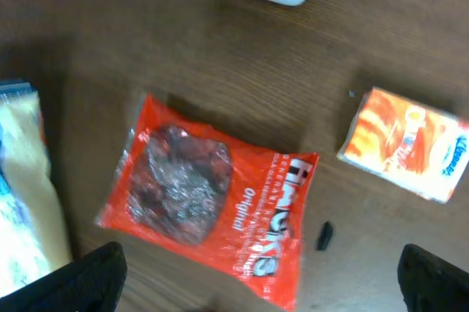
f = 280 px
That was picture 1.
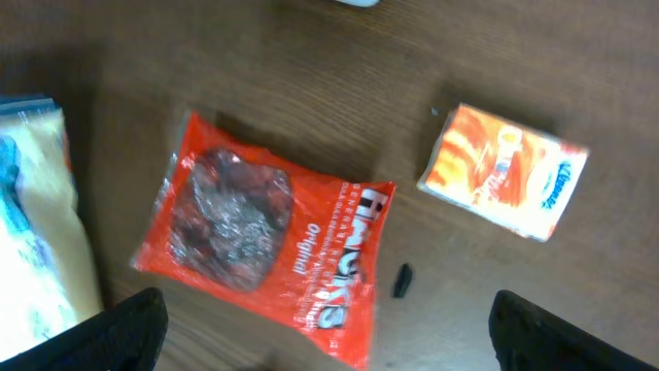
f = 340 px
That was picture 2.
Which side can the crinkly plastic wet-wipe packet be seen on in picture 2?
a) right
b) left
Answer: a
